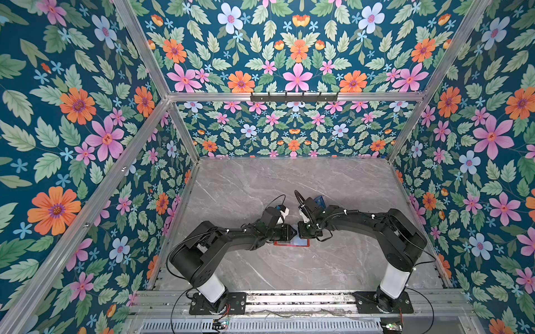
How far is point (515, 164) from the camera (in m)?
0.598
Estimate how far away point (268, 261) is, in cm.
86.5
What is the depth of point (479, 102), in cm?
70.8
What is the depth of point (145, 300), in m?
0.782
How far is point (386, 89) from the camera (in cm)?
93.4
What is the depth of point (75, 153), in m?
0.561
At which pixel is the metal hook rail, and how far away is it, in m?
(320, 98), 0.935 m
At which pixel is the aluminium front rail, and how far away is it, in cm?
(143, 306), 77.6 cm
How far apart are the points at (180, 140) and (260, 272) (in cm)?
80.6
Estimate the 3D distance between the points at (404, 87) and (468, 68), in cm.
22.3
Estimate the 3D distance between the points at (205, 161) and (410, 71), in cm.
114.2
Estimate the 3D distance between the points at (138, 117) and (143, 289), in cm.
68.7
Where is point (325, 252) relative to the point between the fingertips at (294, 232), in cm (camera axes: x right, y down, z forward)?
13.2, 7.8, -2.5
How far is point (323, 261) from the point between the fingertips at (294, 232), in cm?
16.6
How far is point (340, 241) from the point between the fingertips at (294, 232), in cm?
21.0
